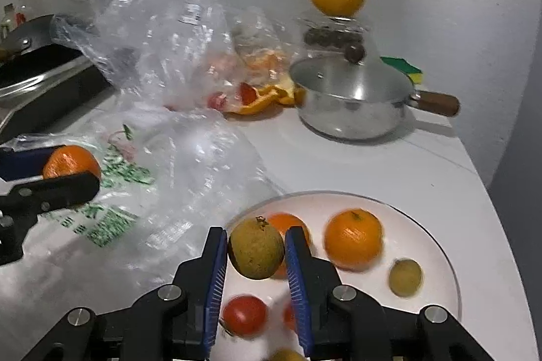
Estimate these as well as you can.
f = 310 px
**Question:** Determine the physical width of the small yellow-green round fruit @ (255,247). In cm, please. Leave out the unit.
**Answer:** 2.4

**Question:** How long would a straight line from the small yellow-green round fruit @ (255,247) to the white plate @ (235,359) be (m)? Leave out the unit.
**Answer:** 0.094

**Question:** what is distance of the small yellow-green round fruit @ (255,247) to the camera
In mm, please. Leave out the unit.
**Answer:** 112

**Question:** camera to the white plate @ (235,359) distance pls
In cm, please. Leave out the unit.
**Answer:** 15.1

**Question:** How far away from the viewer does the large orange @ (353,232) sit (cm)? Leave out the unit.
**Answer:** 19.2

